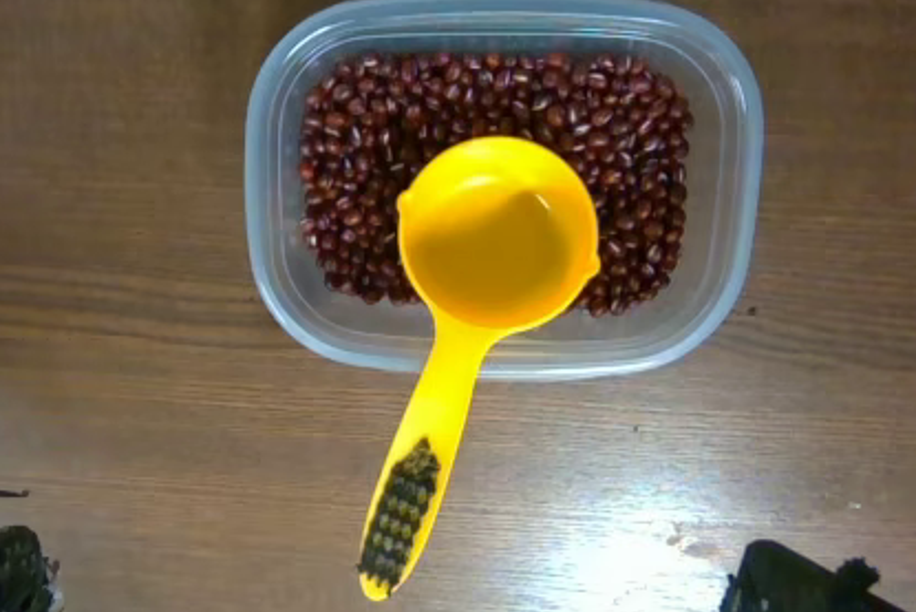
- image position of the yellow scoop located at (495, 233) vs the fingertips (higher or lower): higher
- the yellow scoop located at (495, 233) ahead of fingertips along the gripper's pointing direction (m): 0.158
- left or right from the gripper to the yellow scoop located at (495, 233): right
